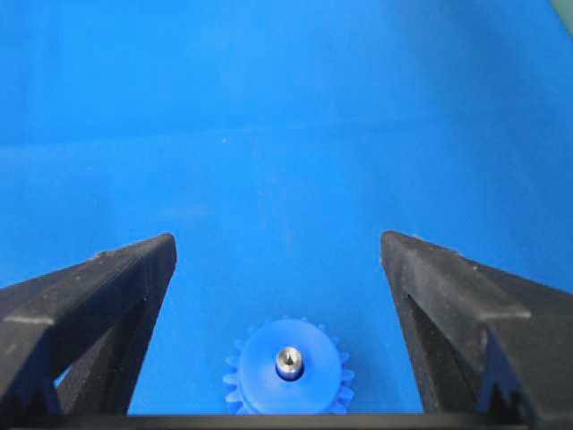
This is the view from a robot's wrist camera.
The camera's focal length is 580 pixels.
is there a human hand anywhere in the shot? No, there's no human hand in view.
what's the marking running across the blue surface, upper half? a faint crease line
Where along the depth axis is the small gear at (288, 367), counting from the camera? The camera is 26.1 cm from the small gear at (288, 367).
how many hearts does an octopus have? An octopus has three hearts.
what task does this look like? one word assembly
So how far away from us is the spot at (540, 158) in this picture? Depth: 39.0 cm.
whats closer to the camera the spot at (260, 373) or the spot at (518, 297) The spot at (518, 297) is closer.
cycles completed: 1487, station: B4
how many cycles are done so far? 1487 cycles
